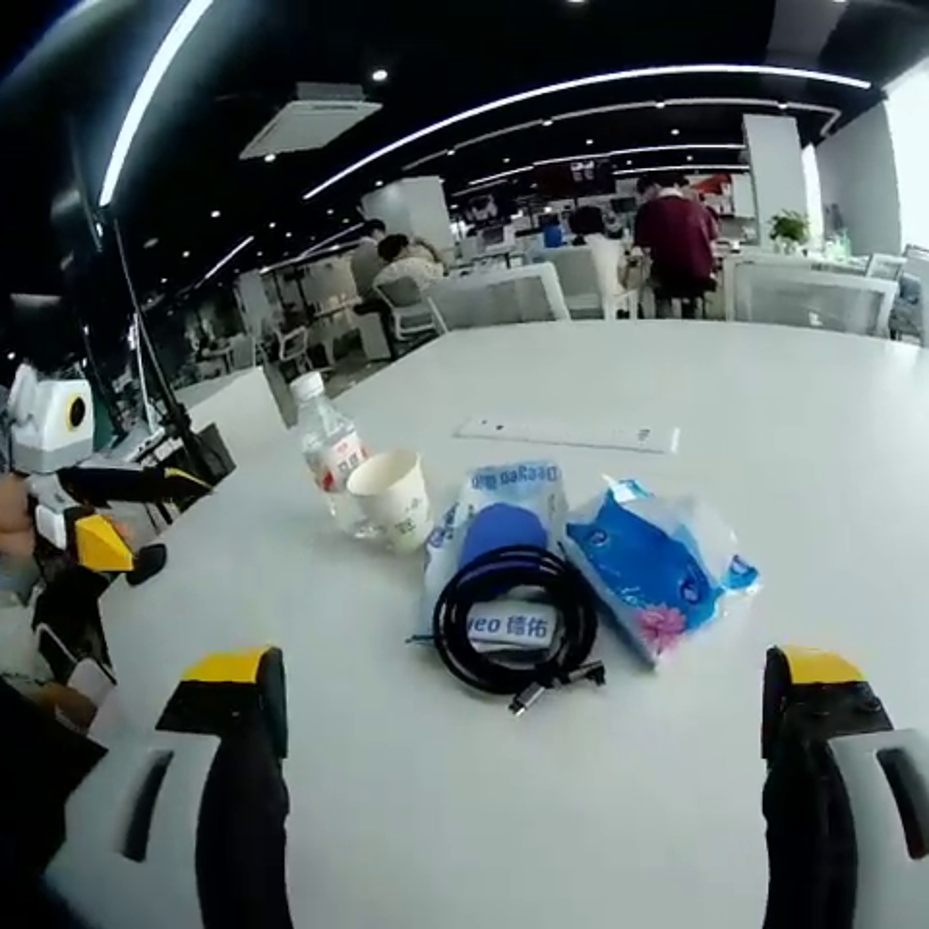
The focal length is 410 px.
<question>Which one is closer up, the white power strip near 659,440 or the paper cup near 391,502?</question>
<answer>The paper cup</answer>
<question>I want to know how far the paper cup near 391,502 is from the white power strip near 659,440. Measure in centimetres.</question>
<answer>33.1 cm</answer>
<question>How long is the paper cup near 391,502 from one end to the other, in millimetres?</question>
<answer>102 mm</answer>
